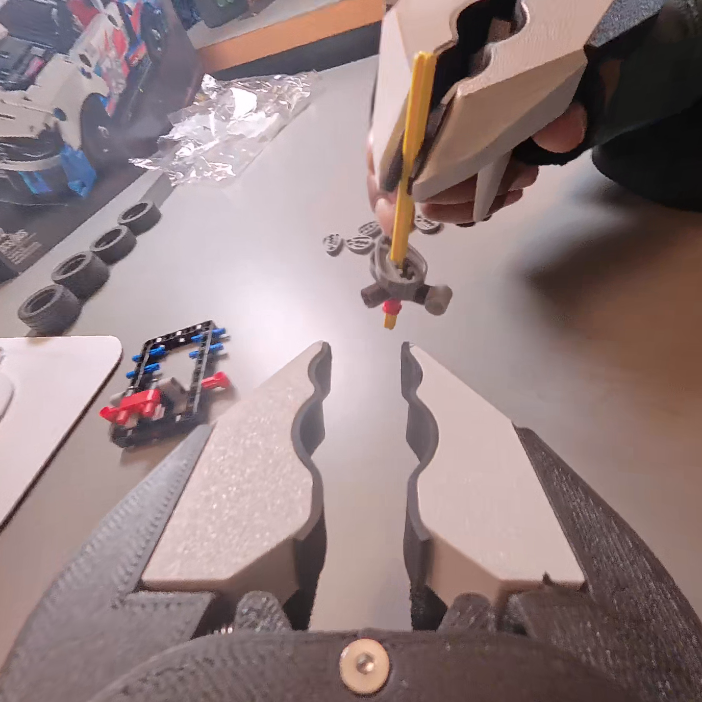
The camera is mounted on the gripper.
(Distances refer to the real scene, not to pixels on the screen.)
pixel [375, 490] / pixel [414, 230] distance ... 19.9 centimetres
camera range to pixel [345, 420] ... 21.4 centimetres
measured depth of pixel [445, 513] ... 7.1 centimetres
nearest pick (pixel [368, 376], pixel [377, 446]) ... pixel [377, 446]
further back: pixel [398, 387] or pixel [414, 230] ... pixel [414, 230]
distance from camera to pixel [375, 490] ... 18.3 centimetres
